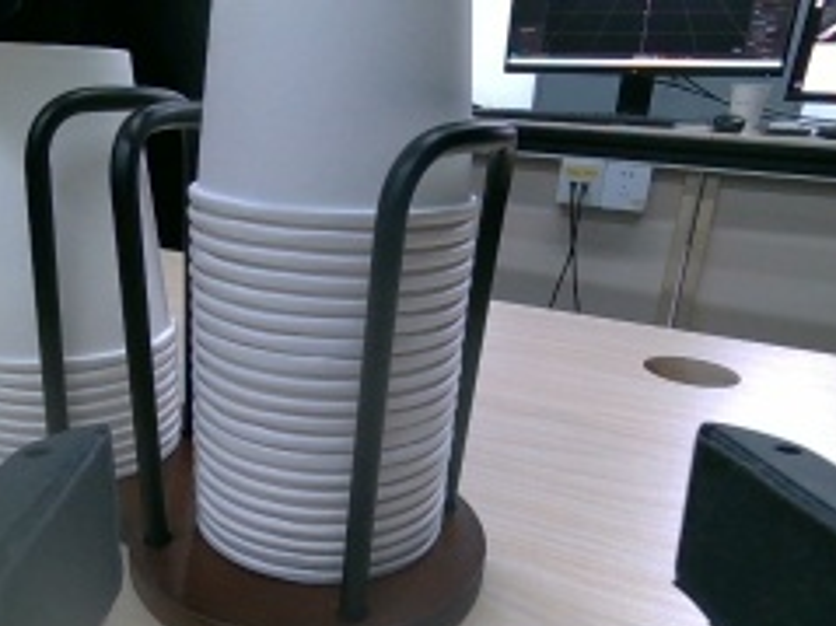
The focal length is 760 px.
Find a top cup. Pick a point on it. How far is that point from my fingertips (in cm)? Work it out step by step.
Where the fingertips would meet: pixel (395, 462), depth ≈ 11.2 cm
Top cup: pixel (337, 75), depth ≈ 15.9 cm
Ahead = object depth - fingertip depth = 15.9 - 11.2 = 4.7 cm
Right of the fingertips ≈ -0.8 cm
Down from the fingertips ≈ -7.9 cm
Straight-line distance = sqrt(ahead^2 + right^2 + down^2) = sqrt(4.7^2 + (-0.8)^2 + (-7.9)^2) = 9.2 cm
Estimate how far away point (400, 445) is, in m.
0.194
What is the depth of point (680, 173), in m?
1.480
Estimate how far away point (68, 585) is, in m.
0.082
